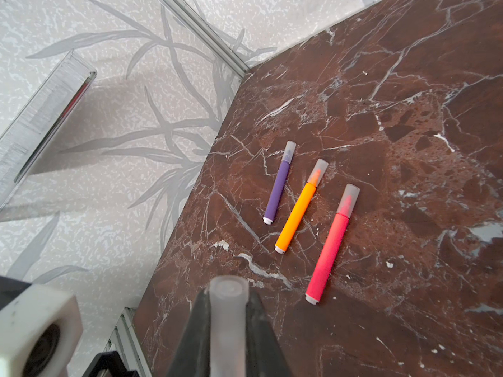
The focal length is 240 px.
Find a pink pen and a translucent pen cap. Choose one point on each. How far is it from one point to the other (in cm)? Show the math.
Pink pen: pixel (321, 274), depth ~ 27.0 cm
Translucent pen cap: pixel (321, 166), depth ~ 34.3 cm
Difference in the image plane ~ 11.5 cm
Depth difference = 34.3 - 27.0 = 7.3 cm
Distance = sqrt(difference in the image plane**2 + depth difference**2) = sqrt(11.5**2 + 7.3**2) = 13.6 cm
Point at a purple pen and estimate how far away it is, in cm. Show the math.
Location: (282, 173)
Edge pixels: (266, 223), (292, 141)
Size in the image = sqrt((292 - 266)**2 + (223 - 141)**2) = 86 px
Physical size ~ 13.7 cm
Depth = focal length * physical size / size in the image = 240 * 13.7 / 86 = 38.2 cm
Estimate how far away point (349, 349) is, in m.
0.228
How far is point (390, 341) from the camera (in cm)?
20.9
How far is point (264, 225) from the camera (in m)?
0.387
